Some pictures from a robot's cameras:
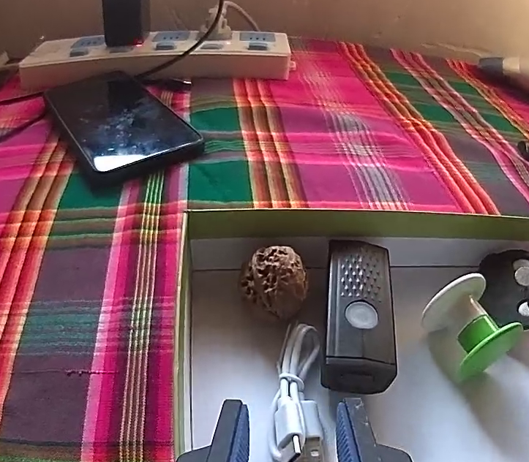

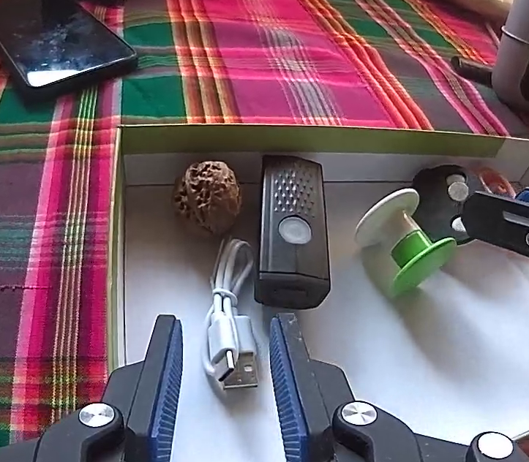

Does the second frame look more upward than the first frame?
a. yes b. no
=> b
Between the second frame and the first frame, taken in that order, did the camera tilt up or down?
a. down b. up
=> b
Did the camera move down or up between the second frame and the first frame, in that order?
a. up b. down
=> a
